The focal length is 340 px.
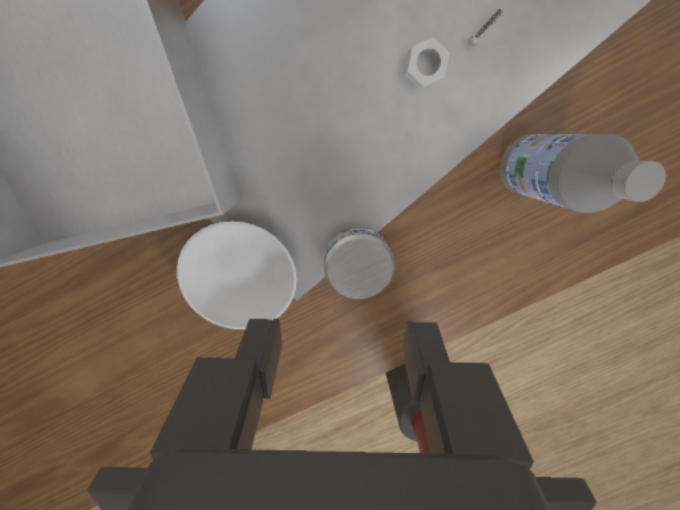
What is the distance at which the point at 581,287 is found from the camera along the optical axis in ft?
3.814

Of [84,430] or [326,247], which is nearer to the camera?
[326,247]

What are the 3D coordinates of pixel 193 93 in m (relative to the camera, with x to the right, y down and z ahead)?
(-0.136, -0.149, 0.311)

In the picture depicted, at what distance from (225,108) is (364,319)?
0.308 meters

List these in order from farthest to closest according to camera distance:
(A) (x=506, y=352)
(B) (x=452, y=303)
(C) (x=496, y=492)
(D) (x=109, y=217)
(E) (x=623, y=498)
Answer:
(E) (x=623, y=498) > (A) (x=506, y=352) > (B) (x=452, y=303) > (D) (x=109, y=217) > (C) (x=496, y=492)

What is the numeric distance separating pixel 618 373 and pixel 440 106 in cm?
147.3

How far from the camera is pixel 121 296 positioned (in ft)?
1.419

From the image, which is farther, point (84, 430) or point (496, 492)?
point (84, 430)

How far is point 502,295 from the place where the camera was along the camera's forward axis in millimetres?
456

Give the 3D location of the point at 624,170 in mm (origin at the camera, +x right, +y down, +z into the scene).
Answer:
(217, -64, 256)

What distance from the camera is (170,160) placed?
37.6 cm

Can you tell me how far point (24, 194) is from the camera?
15.01 inches

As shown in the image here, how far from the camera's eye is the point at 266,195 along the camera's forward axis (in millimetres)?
397

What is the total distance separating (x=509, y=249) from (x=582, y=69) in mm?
210

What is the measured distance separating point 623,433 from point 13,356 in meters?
1.980

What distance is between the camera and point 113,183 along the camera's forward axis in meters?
0.382

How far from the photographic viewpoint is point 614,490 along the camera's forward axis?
1.524 m
